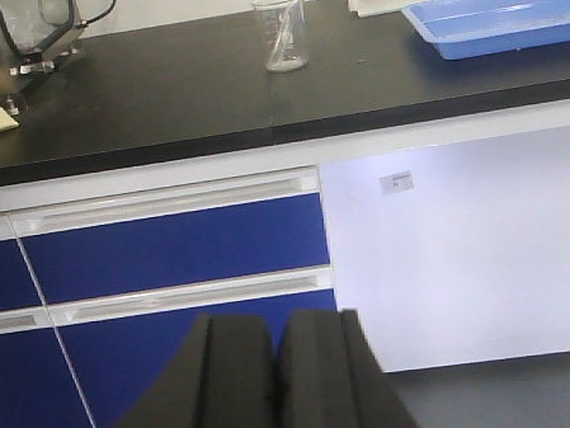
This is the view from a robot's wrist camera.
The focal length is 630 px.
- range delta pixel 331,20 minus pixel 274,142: 16 inches
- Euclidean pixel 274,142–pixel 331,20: 20 inches
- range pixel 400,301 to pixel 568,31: 26 inches
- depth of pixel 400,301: 50 inches
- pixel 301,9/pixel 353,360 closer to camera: pixel 353,360
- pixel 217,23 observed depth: 51 inches
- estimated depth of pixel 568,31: 31 inches
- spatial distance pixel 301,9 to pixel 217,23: 18 inches
